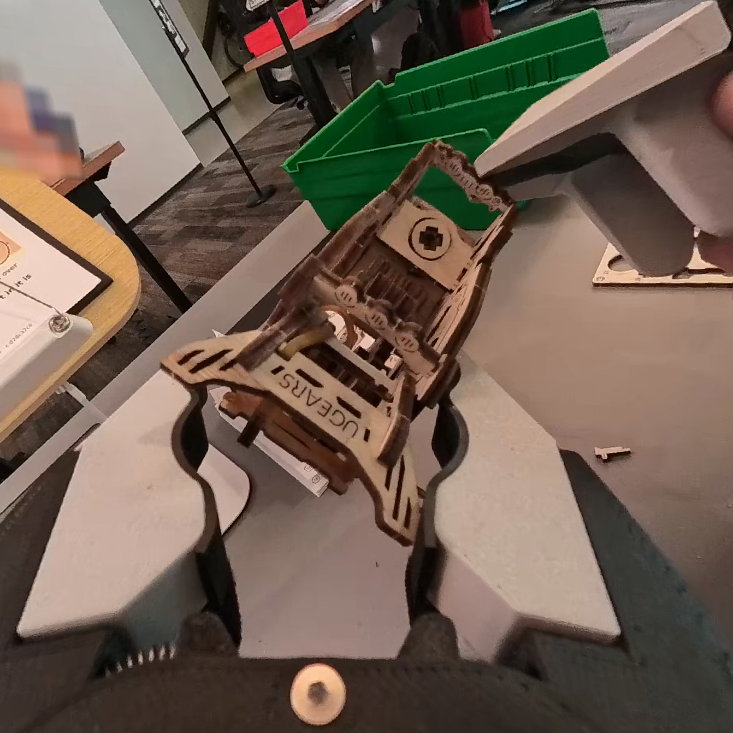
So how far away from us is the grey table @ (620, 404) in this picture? roughly 279 millimeters
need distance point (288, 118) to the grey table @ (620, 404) roughly 5059 millimeters
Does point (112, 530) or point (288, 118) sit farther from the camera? point (288, 118)
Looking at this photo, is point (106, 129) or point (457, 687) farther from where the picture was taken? point (106, 129)
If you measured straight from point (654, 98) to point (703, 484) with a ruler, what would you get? roughly 186 millimeters
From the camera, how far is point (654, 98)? roughly 135 millimeters
